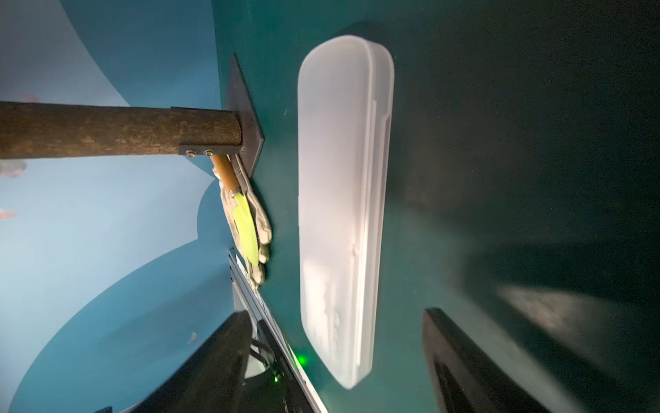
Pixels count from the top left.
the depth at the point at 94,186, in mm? About 392 millimetres from the camera.
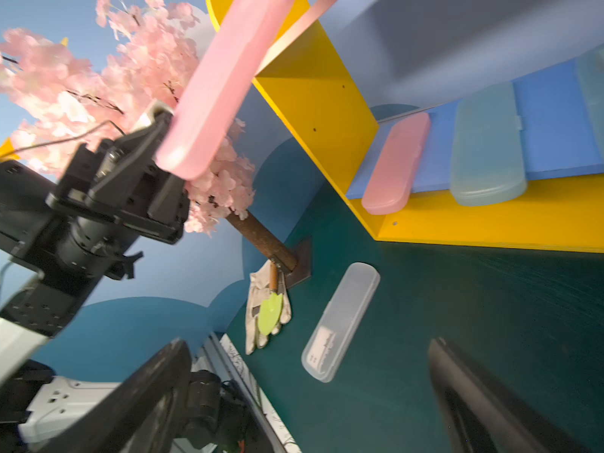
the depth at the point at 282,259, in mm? About 690 millimetres from the camera.
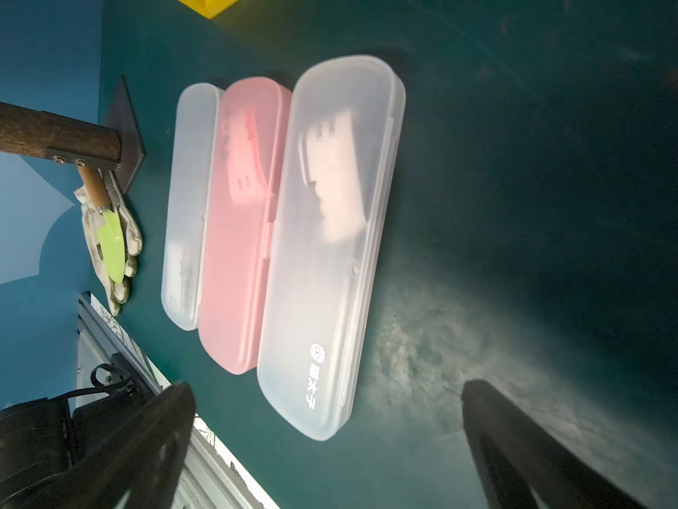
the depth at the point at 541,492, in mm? About 71 millimetres from the camera.
